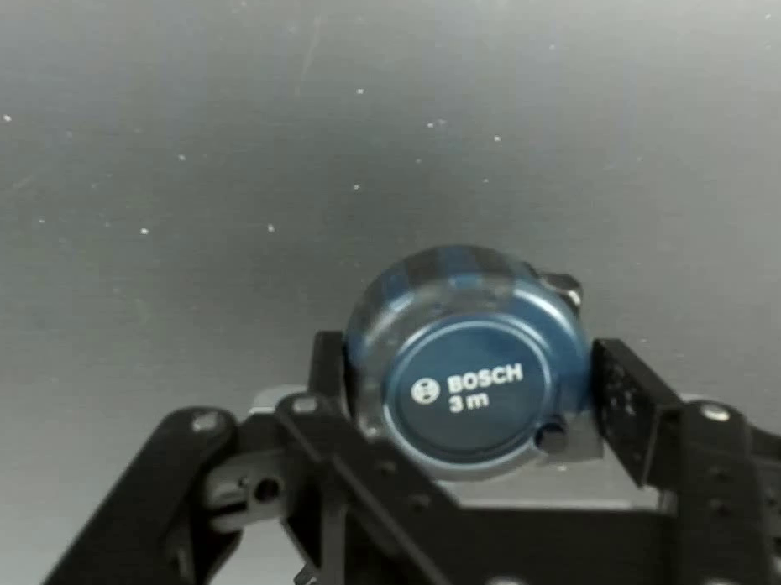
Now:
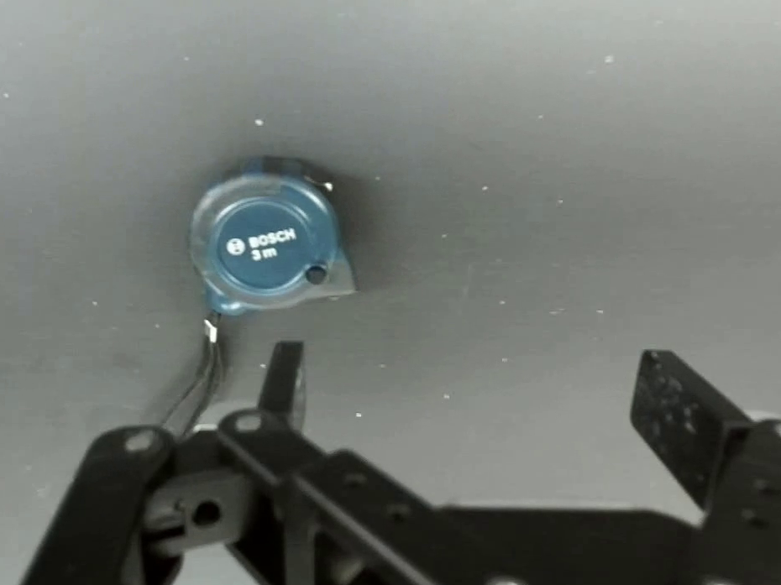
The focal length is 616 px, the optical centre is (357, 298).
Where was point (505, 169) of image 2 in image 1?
out of view
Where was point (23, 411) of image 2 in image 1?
out of view
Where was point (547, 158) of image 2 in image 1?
out of view
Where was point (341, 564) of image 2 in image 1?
on the gripper
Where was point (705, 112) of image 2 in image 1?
out of view
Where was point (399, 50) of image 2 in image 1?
out of view
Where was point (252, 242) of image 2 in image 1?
moved
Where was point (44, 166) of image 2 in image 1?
out of view
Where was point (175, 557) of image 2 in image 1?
on the gripper
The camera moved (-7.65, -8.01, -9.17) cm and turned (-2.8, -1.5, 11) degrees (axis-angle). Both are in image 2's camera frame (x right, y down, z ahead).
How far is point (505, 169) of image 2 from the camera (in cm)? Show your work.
Same point in image 1: out of view, so can't triangulate
Depth by eye ≈ 26.8 cm
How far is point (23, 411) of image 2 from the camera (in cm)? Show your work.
Same point in image 1: out of view, so can't triangulate
Depth by eye ≈ 29.9 cm
